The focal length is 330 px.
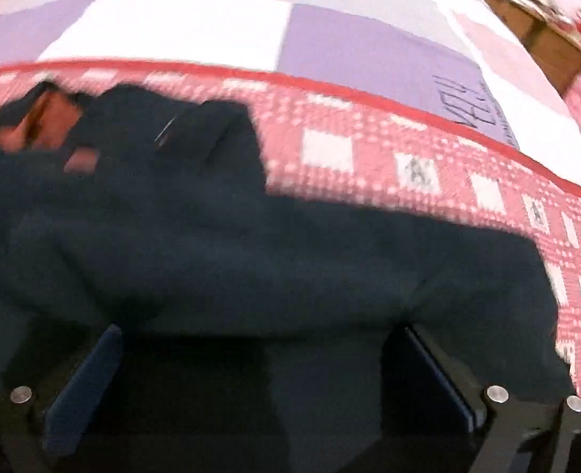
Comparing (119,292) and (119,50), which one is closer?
(119,292)

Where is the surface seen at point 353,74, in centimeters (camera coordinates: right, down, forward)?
(7.0, -17.0, 31.1)

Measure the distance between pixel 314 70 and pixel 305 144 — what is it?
0.364ft

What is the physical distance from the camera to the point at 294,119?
0.260 meters

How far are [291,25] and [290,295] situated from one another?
0.366 meters

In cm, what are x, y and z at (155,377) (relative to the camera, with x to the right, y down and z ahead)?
(-4.8, 5.1, 10.2)

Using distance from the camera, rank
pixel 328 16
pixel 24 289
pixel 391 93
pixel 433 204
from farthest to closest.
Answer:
1. pixel 328 16
2. pixel 391 93
3. pixel 433 204
4. pixel 24 289

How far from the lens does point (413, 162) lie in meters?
0.259

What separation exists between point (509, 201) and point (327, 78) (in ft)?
0.710

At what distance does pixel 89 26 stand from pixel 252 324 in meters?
0.457

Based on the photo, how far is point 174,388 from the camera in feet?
0.334

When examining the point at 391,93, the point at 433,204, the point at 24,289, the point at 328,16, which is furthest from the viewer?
the point at 328,16

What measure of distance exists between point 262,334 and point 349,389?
0.129 ft

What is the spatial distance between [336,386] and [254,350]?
3.4cm

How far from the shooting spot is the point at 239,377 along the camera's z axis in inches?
4.32

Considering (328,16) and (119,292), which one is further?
(328,16)

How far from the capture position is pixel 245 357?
0.377 ft

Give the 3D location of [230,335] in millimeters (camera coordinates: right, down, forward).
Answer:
(-22, 37, 116)

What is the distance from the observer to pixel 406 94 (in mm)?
309

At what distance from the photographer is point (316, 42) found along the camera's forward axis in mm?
334

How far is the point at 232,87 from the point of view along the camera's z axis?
0.272 meters

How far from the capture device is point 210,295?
115 millimetres
